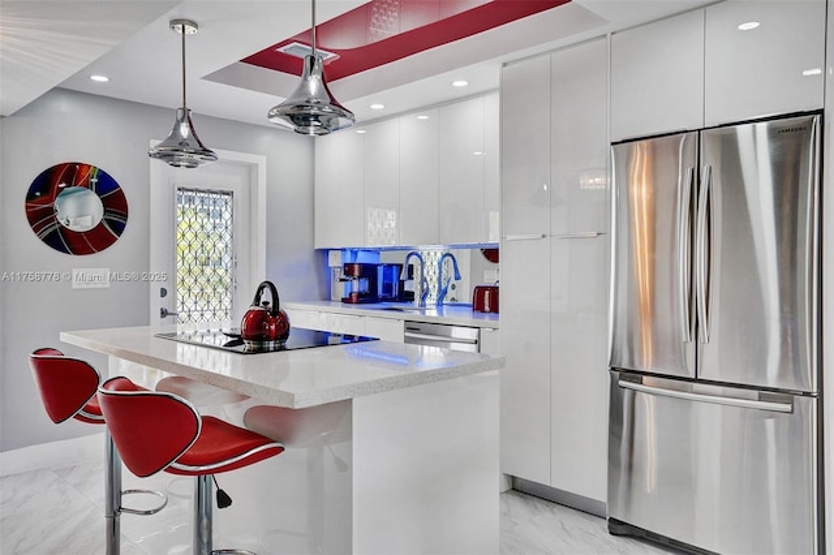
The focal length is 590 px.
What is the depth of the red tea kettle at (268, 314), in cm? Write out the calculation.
Edges: (265, 280), (265, 348)
Actual span ~ 28.0 cm
Span in the image = 348 - 280 = 68 px
Distance from the camera = focal length * actual span / span in the image = 590 * 28.0 / 68 = 242.9 cm
